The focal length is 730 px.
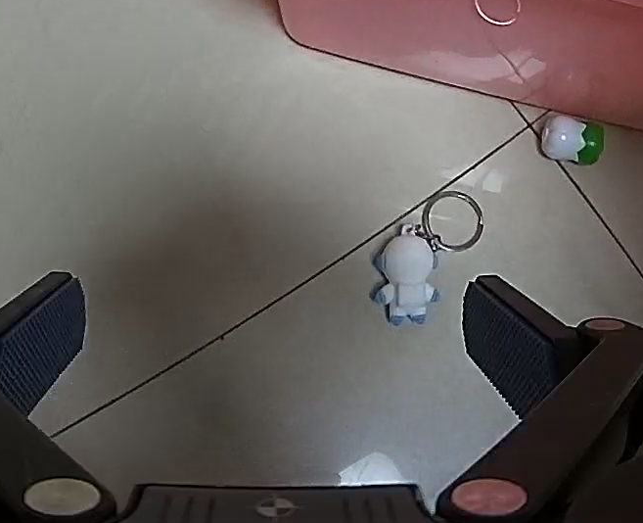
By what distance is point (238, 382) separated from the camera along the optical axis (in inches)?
12.97

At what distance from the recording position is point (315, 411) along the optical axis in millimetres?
328

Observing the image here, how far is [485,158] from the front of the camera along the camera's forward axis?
0.355 metres

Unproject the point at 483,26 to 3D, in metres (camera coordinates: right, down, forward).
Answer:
(0.068, -0.094, 0.283)

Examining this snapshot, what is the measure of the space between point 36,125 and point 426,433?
24.4 cm

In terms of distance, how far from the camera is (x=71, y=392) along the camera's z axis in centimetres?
32.5

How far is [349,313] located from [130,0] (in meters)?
0.201

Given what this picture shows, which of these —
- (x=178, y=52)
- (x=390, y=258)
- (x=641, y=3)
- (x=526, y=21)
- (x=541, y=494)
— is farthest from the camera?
(x=178, y=52)

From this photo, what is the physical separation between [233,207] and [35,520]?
0.289 m

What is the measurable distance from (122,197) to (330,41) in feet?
0.415

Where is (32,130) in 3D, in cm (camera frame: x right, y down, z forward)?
(-14.8, -6.3, 34.8)

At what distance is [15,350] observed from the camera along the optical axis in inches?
4.10

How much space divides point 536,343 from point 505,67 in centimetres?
23.4

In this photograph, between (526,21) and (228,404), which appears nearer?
(526,21)

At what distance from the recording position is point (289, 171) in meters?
0.349

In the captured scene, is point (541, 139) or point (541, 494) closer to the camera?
point (541, 494)

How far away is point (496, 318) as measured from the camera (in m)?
0.132

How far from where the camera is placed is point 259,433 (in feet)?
1.067

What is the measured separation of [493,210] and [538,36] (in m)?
0.096

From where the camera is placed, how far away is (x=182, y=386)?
32.8 centimetres

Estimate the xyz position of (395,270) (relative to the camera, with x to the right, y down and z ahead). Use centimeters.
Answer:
(3.3, 0.5, 32.7)

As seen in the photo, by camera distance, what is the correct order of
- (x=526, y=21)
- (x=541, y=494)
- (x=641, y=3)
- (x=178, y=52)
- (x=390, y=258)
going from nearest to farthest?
(x=541, y=494) → (x=641, y=3) → (x=526, y=21) → (x=390, y=258) → (x=178, y=52)
